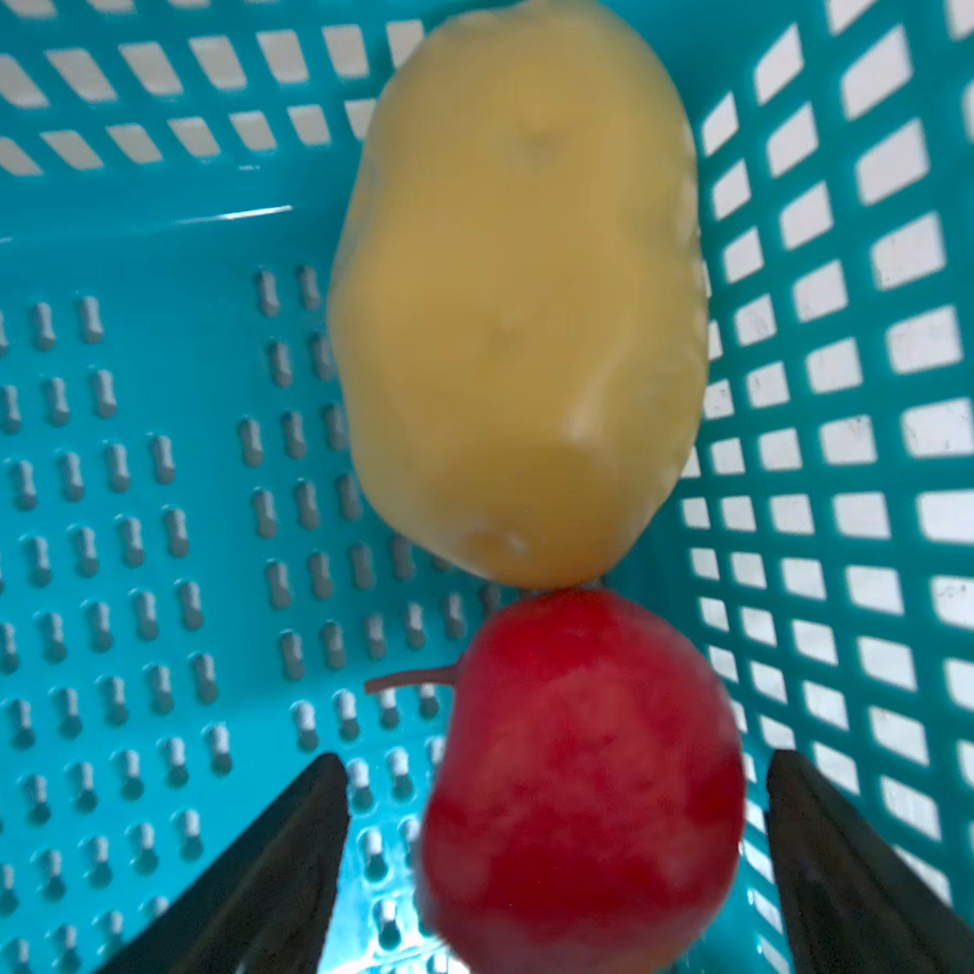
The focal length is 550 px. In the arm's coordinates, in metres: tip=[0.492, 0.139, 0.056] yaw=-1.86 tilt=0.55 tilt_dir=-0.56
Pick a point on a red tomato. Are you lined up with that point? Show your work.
Red tomato: pixel (588, 775)
Going straight down, the gripper lands at: (553, 785)
Error right in the picture ~ 0.002 m
Error up in the picture ~ 0.009 m
Picture right, in the arm's axes = (cos(yaw), sin(yaw)) = (cos(-1.86), sin(-1.86)) = (-0.285, -0.958)
Picture up, in the arm's axes = (-sin(yaw), cos(yaw)) = (0.958, -0.285)
Move = error right * picture right + error up * picture up = 0.002 * (-0.285, -0.958) + 0.009 * (0.958, -0.285) = (0.008, -0.004) m
New position = tip + move = (0.492, 0.139) + (0.008, -0.004) = (0.500, 0.135) m
Length of the move = sqrt(0.008**2 + (-0.004)**2) = 0.009 m
Lined up (within 0.02 m)? 0.009 < 0.02, so yes
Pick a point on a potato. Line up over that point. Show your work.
Potato: pixel (519, 295)
Going straight down, the gripper lands at: (553, 785)
Error right in the picture ~ -0.008 m
Error up in the picture ~ 0.074 m
Picture right, in the arm's axes = (cos(yaw), sin(yaw)) = (cos(-1.86), sin(-1.86)) = (-0.285, -0.958)
Picture up, in the arm's axes = (-sin(yaw), cos(yaw)) = (0.958, -0.285)
Move = error right * picture right + error up * picture up = -0.008 * (-0.285, -0.958) + 0.074 * (0.958, -0.285) = (0.073, -0.013) m
New position = tip + move = (0.492, 0.139) + (0.073, -0.013) = (0.565, 0.126) m
Length of the move = sqrt(0.073**2 + (-0.013)**2) = 0.074 m
Lined up before the move (within 0.02 m)? 0.074 >= 0.02, so no
